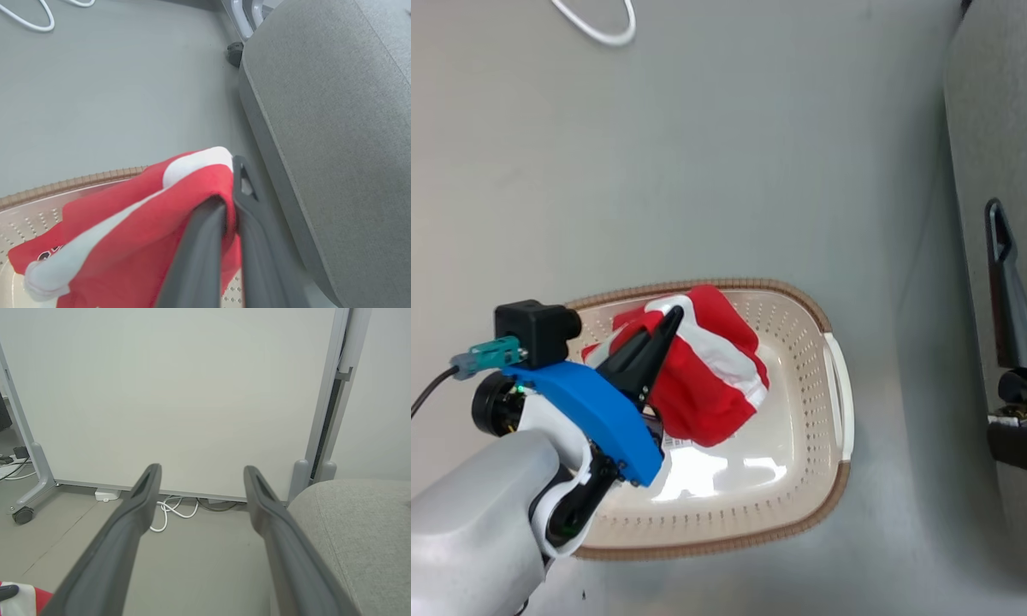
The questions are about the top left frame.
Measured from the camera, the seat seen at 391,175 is 11.0 inches away.
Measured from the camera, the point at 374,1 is 12.6 inches away.
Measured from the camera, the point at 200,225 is 2.8 inches away.
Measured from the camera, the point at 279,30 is 16.1 inches away.
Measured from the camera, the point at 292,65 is 15.3 inches away.
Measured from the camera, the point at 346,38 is 12.5 inches away.
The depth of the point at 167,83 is 21.5 inches.
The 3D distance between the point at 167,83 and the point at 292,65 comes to 10.8 inches.
